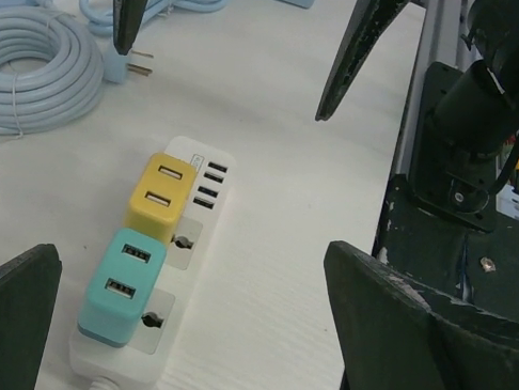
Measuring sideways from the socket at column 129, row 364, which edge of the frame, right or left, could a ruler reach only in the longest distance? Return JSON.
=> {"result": "right"}
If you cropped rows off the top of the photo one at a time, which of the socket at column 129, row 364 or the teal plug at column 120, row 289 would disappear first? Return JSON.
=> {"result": "the teal plug"}
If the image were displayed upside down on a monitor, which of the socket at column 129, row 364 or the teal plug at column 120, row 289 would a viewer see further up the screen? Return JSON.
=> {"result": "the socket"}
